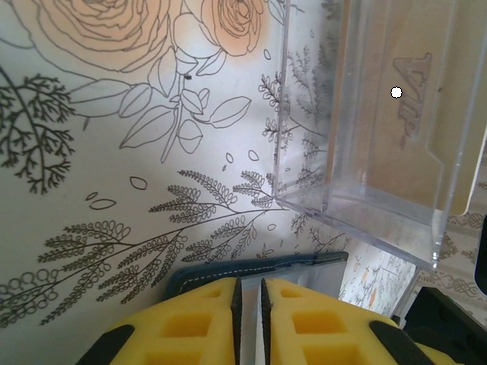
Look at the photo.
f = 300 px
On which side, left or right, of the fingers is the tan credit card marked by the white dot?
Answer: right
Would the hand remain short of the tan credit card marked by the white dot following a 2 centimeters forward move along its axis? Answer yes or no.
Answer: yes
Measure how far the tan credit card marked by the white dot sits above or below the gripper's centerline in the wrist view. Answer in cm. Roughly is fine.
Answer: up by 5
